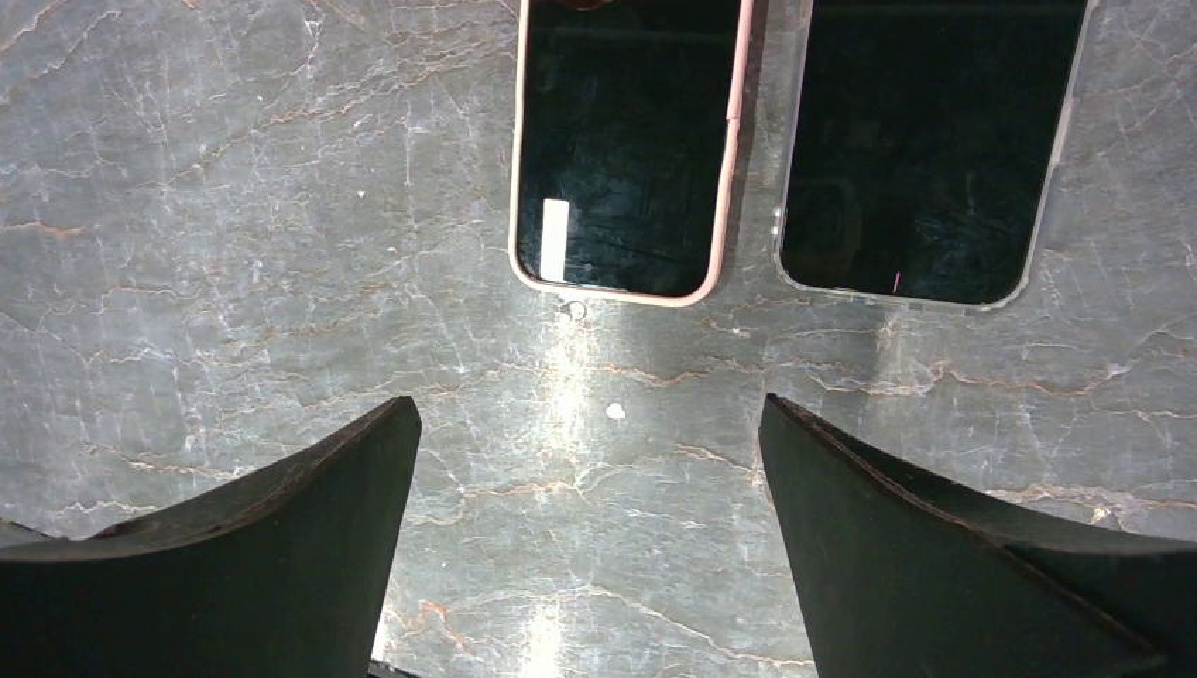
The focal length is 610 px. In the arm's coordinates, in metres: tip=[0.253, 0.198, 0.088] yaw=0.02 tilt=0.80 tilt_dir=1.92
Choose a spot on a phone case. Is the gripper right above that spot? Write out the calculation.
Phone case: pixel (579, 293)
Going straight down, the gripper lands at: (656, 359)
Gap right in the image ≈ -0.027 m
Gap up in the image ≈ 0.025 m
Image right, in the arm's axes = (cos(yaw), sin(yaw)) = (cos(0.02), sin(0.02)) = (1.000, 0.020)
Image up, in the arm's axes = (-sin(yaw), cos(yaw)) = (-0.020, 1.000)
Move = gap right × image right + gap up × image up = -0.027 × (1.000, 0.020) + 0.025 × (-0.020, 1.000) = (-0.028, 0.024) m
Goal = tip + move = (0.253, 0.198) + (-0.028, 0.024) = (0.225, 0.222) m
Length of the move = √((-0.028)² + 0.024²) = 0.037 m
Lined up (within 0.02 m)? 0.037 ≥ 0.02, so no
